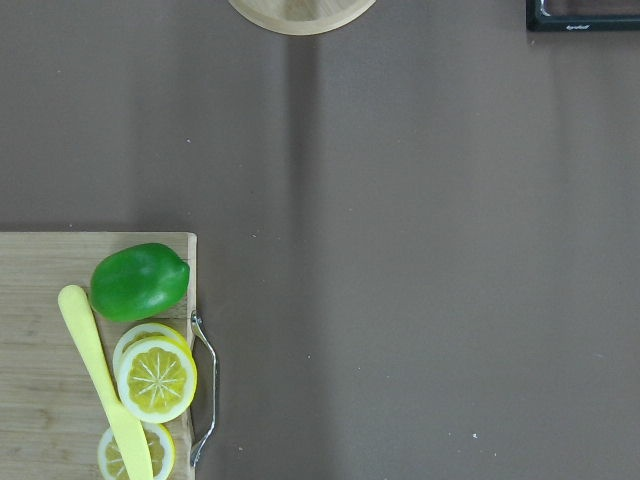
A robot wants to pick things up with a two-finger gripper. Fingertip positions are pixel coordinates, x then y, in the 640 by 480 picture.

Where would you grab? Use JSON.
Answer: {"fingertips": [[133, 234], [163, 328]]}

